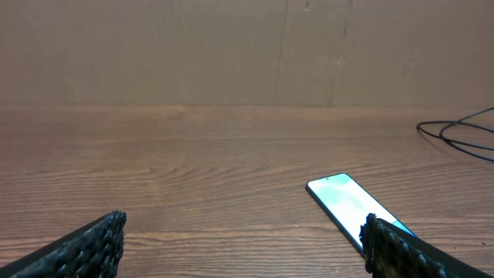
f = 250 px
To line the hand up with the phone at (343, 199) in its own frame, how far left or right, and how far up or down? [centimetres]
right 13.1 / down 15.1
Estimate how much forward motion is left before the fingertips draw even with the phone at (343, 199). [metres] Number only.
0.200
